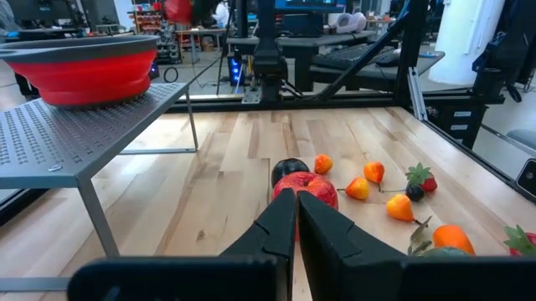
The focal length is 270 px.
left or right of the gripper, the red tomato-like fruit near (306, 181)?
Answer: right
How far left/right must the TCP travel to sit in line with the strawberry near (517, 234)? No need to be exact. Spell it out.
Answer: right: twenty-seven centimetres
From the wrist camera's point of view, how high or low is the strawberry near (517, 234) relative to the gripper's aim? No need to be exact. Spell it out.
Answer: down: fourteen centimetres
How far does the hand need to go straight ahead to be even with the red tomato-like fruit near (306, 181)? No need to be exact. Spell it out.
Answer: twenty centimetres
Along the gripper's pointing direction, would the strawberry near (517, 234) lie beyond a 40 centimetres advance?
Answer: no
